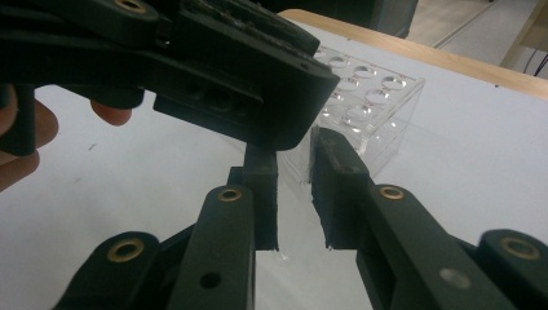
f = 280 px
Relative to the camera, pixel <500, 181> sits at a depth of 22.8cm.
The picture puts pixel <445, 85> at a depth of 32.8cm.
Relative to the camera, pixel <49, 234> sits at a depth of 20.1cm.
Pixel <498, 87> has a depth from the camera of 32.3cm.
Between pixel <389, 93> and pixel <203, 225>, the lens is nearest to pixel <203, 225>.
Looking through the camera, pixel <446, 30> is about 213.0cm away.
